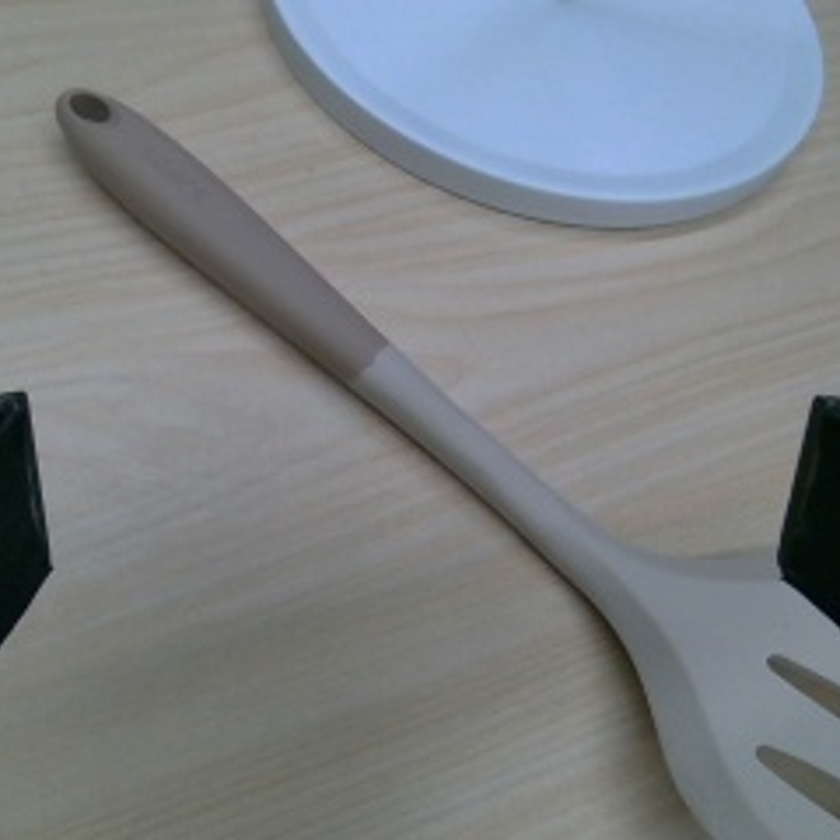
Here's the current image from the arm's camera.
Q: which of the slotted spatula and the slim pale handle at <141, 166> does the camera see from farther away
A: The slim pale handle
Q: What's the slim pale handle at <141, 166>'s width, in metres?
A: ~0.021 metres
